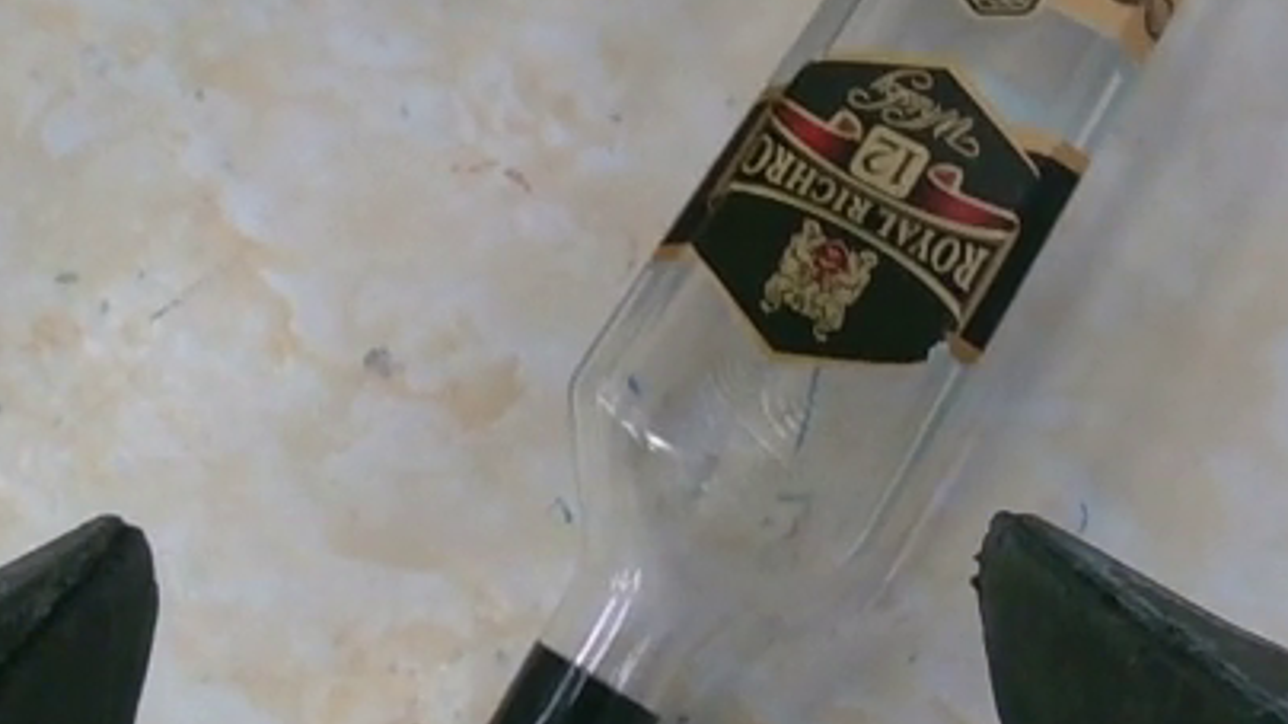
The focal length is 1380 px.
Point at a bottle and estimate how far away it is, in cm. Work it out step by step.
Position in the image: (766, 400)
Edges: (678, 217), (966, 387)
Size in the image = √((966 − 678)² + (387 − 217)²) = 334 px
Real size ≈ 6.4 cm
Distance from the camera = focal length × real size ÷ size in the image = 1380 × 6.4 ÷ 334 = 26.4 cm
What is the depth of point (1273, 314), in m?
0.316
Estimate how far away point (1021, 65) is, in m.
0.269
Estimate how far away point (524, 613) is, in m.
0.316
